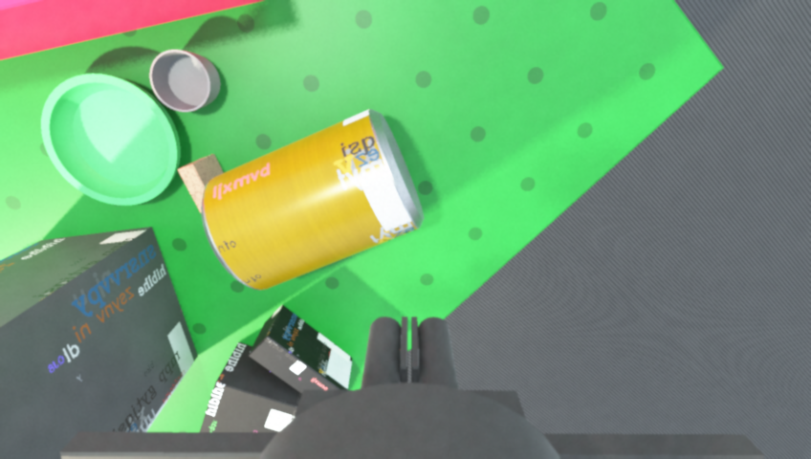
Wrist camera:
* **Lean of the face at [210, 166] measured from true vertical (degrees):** 0
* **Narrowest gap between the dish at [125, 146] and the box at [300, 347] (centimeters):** 11.2
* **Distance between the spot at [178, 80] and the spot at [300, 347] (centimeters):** 19.0
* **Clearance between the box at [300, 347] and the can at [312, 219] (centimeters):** 3.8
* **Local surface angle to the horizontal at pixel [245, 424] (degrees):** 0
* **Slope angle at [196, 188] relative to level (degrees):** 0
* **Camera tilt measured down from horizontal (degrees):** 69
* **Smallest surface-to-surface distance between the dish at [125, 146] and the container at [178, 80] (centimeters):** 0.5
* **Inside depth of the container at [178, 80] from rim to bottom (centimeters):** 1.6
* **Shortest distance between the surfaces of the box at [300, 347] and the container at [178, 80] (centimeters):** 14.7
